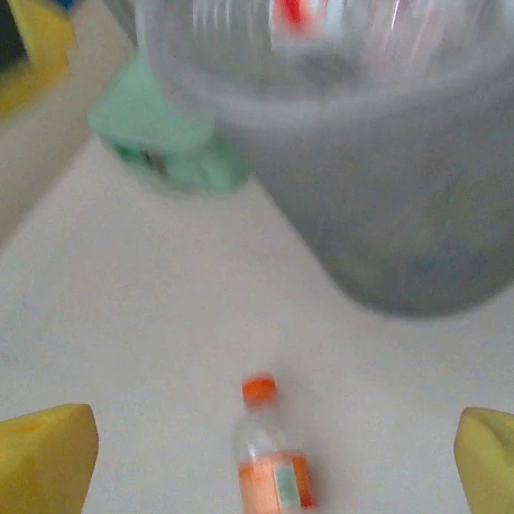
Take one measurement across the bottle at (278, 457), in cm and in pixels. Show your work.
Real size ≈ 5.4 cm
Endpoints: (236, 463), (303, 454)
Size in pixels = √((303 − 236)² + (463 − 454)²) = 68 px
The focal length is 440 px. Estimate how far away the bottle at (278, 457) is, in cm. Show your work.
Depth = focal length × real size ÷ size in pixels = 440 × 5.4 ÷ 68 = 34.9 cm
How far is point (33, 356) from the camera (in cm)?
56.0
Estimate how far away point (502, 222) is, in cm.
27.1
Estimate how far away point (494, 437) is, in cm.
7.9
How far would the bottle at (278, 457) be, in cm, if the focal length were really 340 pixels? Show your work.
Depth = focal length × real size ÷ size in pixels = 340 × 5.4 ÷ 68 = 27.0 cm
